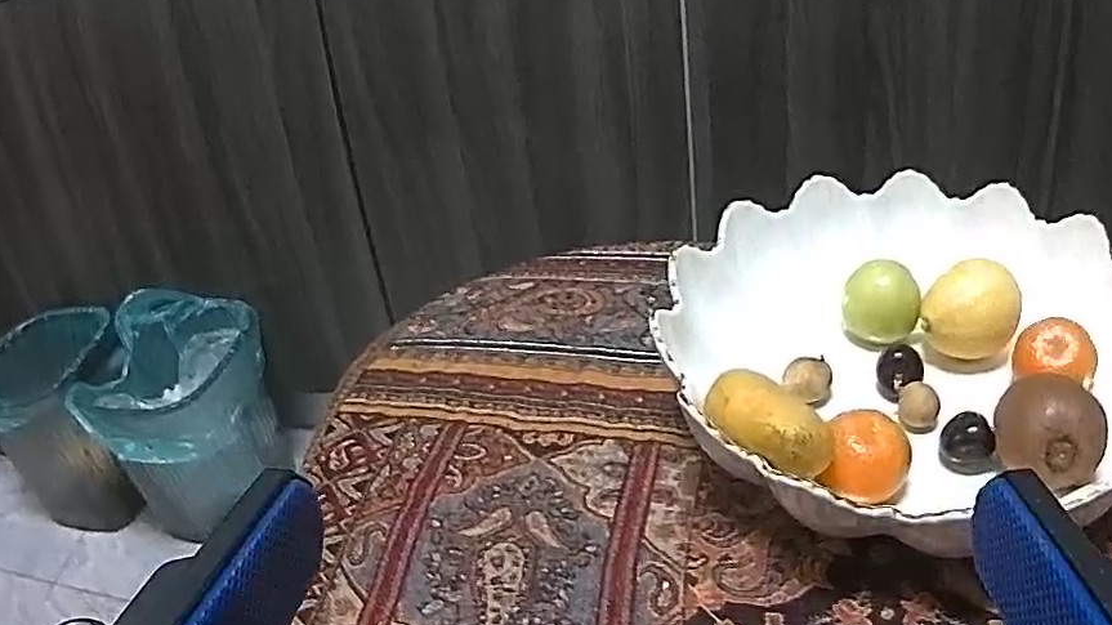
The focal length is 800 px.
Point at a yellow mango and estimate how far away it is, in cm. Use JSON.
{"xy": [766, 420], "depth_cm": 31.2}
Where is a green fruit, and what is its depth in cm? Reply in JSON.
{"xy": [881, 300], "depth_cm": 43.0}
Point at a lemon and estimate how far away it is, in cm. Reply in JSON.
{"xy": [970, 308], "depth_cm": 40.1}
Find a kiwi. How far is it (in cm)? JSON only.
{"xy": [1049, 424], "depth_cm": 31.1}
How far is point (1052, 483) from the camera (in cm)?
30.9
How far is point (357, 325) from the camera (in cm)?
101.3
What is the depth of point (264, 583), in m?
0.083
